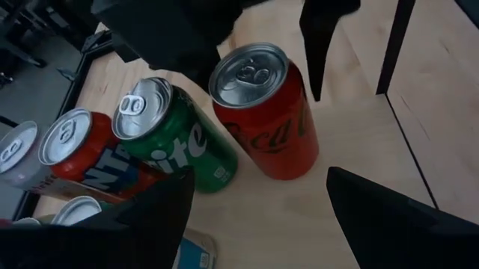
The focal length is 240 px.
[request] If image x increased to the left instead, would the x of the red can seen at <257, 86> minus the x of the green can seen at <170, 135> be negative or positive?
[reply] negative
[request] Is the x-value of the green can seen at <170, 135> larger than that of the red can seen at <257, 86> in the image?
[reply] no
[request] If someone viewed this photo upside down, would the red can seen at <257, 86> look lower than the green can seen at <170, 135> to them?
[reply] yes
